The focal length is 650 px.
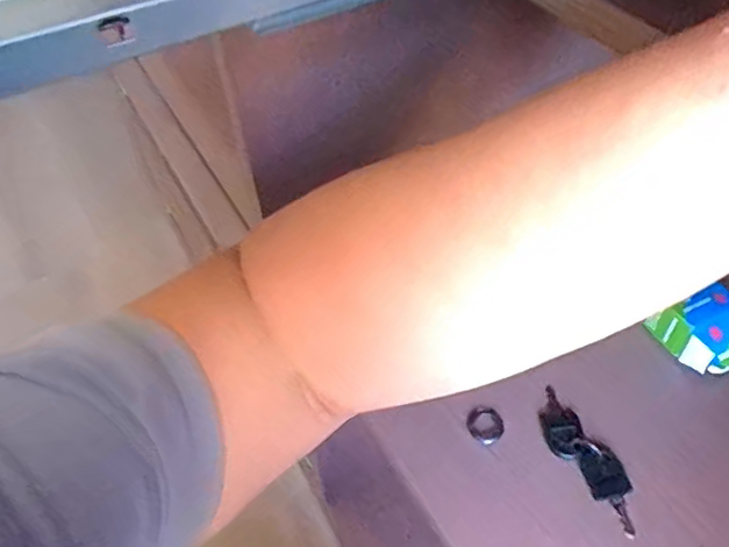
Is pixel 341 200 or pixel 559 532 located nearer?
pixel 341 200

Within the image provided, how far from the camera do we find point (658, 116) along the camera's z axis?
0.154 meters

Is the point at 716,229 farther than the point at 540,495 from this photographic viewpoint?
No

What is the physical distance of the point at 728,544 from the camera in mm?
376

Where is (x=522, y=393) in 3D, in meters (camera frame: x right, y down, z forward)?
(0.107, 0.082, 0.440)

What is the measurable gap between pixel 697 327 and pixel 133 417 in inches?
14.14

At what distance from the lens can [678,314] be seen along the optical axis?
0.437 metres

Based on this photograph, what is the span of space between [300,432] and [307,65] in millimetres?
229

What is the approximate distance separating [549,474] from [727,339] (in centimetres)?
15.1

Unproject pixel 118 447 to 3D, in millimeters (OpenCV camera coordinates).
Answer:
(-87, 61, 231)

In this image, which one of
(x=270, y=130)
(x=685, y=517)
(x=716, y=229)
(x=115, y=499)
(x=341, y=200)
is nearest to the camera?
(x=716, y=229)

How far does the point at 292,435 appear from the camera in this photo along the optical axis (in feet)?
0.975

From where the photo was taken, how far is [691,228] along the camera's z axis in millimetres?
183

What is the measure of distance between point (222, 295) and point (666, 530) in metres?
0.290

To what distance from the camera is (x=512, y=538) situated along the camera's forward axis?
384 millimetres

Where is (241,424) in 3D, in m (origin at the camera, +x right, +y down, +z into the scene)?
(-0.054, 0.065, 0.285)

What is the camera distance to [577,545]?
1.244 feet

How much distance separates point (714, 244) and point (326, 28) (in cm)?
27.6

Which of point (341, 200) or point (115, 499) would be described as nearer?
point (115, 499)

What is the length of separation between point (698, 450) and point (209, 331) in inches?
12.62

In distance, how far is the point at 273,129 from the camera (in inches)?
17.29

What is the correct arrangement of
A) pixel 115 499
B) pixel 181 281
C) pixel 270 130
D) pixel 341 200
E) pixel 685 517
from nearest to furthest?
pixel 115 499, pixel 341 200, pixel 181 281, pixel 685 517, pixel 270 130

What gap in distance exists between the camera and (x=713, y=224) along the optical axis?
178mm
